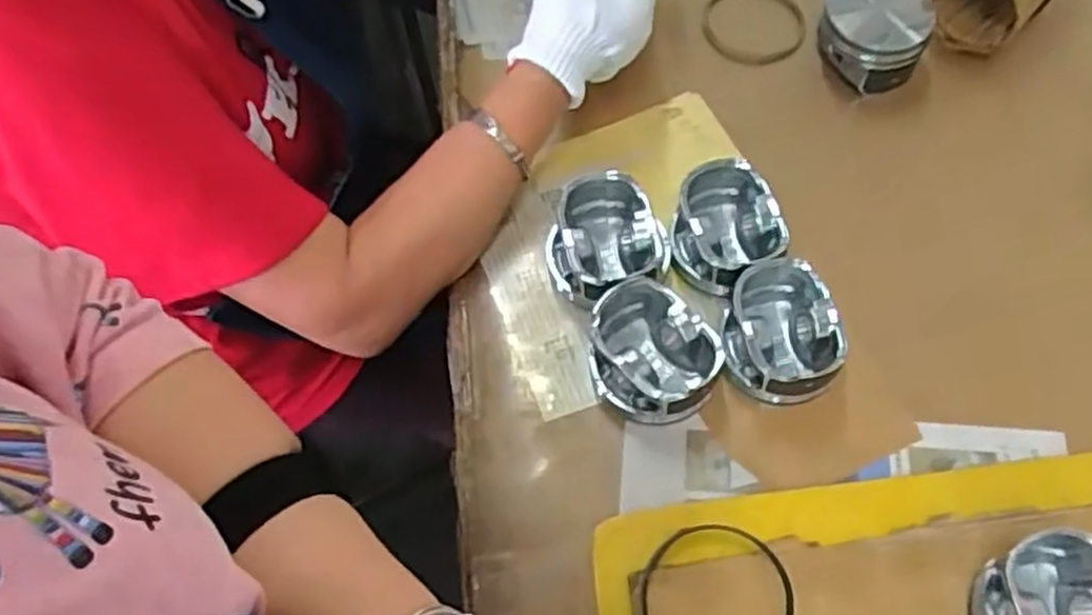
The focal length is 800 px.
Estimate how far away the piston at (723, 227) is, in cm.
56.4
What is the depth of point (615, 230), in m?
0.527
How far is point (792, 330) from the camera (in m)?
0.505
